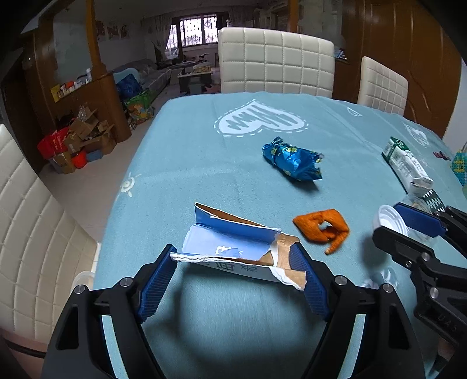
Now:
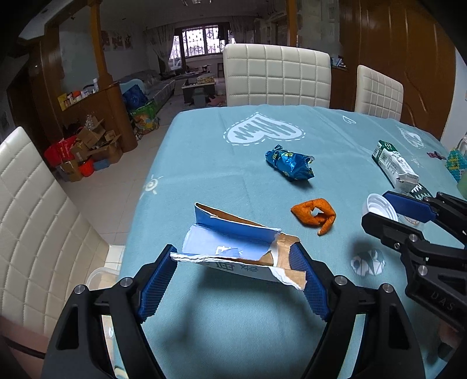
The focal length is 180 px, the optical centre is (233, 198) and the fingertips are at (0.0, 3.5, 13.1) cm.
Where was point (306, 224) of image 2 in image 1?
[313, 240]
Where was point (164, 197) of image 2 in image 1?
[142, 199]
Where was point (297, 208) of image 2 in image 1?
[302, 220]
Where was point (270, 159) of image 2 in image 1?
[268, 155]
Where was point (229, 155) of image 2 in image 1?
[220, 149]
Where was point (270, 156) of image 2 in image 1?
[268, 150]
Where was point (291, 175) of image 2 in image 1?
[294, 175]
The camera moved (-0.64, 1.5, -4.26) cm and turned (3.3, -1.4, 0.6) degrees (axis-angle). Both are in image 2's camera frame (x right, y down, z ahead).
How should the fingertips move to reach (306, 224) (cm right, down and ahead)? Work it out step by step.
In image 1: (313, 240)
Lens distortion: small
Corrected for the turn = (313, 240) rotated by (-3.3, 1.4, -0.6) degrees = (320, 251)
Disparity in y = 251 − 224 = 27 px
Pixels from centre = 251 − 198 = 53 px
Depth = (focal length × move down − pixels from centre × move ahead) ÷ disparity = (180 × 1.5 − 53 × (-4.26)) ÷ 27 = (270 − (-225.78)) ÷ 27 = 495.78 ÷ 27 = 18.4 cm
Right of the camera ≈ 8.0 cm
Down from the camera ≈ 2.9 cm
Offset = (right, down, depth) − fingertips = (8.0, 2.9, 18.4) − (0.0, 3.5, 13.1) = (8.0, -0.6, 5.3) cm
Between the fingers? no
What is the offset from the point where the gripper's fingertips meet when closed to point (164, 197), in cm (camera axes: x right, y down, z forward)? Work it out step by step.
In image 1: (142, 199)
Lens distortion: too large to triangulate
Depth by eye ≈ 22.5 cm
Right of the camera ≈ -9.2 cm
Down from the camera ≈ -0.1 cm
Offset = (right, down, depth) − fingertips = (-9.2, -0.1, 22.5) − (0.0, 3.5, 13.1) = (-9.2, -3.6, 9.4) cm
Between the fingers? no
